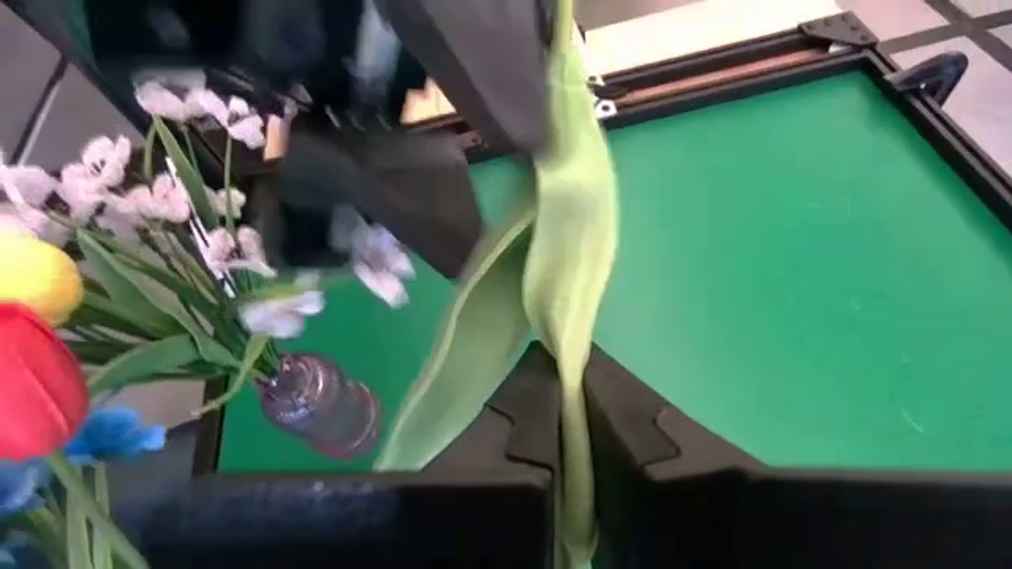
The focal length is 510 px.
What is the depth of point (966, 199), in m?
0.468
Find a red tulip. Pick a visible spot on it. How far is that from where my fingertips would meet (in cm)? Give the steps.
Where the fingertips would meet: pixel (553, 367), depth ≈ 10.9 cm
Red tulip: pixel (43, 388), depth ≈ 13.2 cm
Ahead = object depth - fingertip depth = 13.2 - 10.9 = 2.3 cm
Right of the fingertips ≈ -13.0 cm
Down from the fingertips ≈ 0.9 cm
Total distance = sqrt(ahead^2 + right^2 + down^2) = sqrt(2.3^2 + (-13.0)^2 + 0.9^2) = 13.2 cm
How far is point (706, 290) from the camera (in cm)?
46.4
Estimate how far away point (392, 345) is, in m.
0.492
